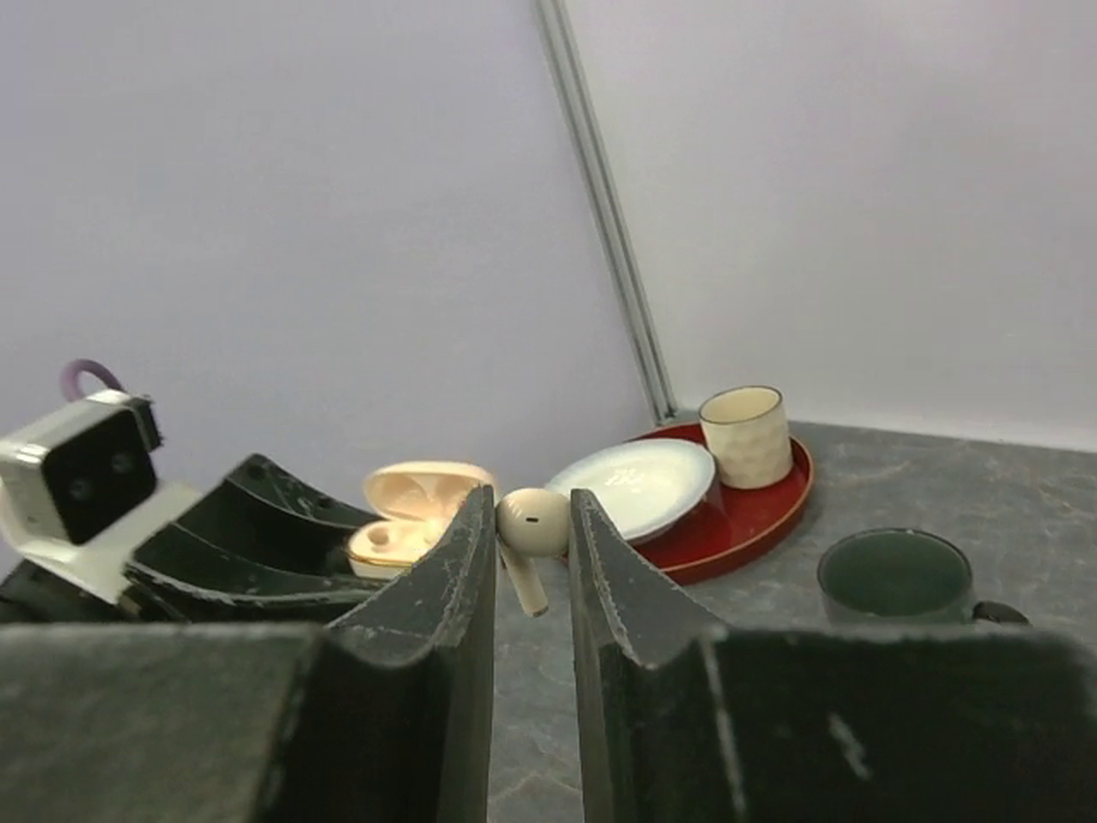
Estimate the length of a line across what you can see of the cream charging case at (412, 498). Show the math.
Actual size ≈ 4.8 cm
Opposite edges: (350, 563), (449, 461)
Size in pixels = √((449 - 350)² + (563 - 461)²) = 142 px
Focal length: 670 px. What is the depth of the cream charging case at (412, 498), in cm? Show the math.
Depth = focal length × actual size / size in pixels = 670 × 4.8 / 142 = 22.6 cm
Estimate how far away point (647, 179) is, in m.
0.87
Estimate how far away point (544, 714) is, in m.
0.53
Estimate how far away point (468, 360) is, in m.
0.83
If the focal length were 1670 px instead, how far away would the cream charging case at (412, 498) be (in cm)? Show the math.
Depth = focal length × actual size / size in pixels = 1670 × 4.8 / 142 = 56.5 cm
